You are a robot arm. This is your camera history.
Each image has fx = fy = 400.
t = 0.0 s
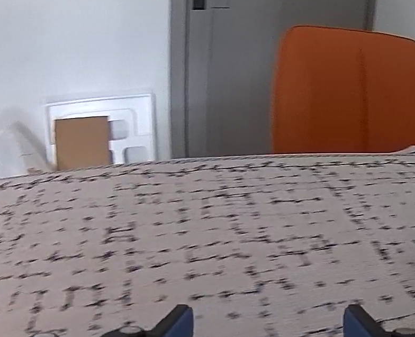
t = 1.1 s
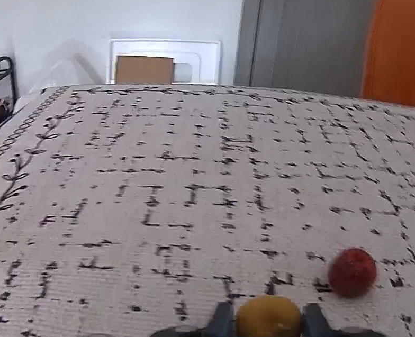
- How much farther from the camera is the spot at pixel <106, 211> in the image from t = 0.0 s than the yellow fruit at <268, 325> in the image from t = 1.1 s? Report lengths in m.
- 0.239m.
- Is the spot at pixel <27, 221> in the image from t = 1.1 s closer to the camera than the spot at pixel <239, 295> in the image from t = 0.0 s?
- Yes.
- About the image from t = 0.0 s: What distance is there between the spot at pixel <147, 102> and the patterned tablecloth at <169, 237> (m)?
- About 1.380m.
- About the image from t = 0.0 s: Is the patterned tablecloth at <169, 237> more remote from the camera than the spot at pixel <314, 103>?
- No.
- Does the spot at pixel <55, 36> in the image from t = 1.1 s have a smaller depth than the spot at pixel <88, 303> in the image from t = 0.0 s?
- No.
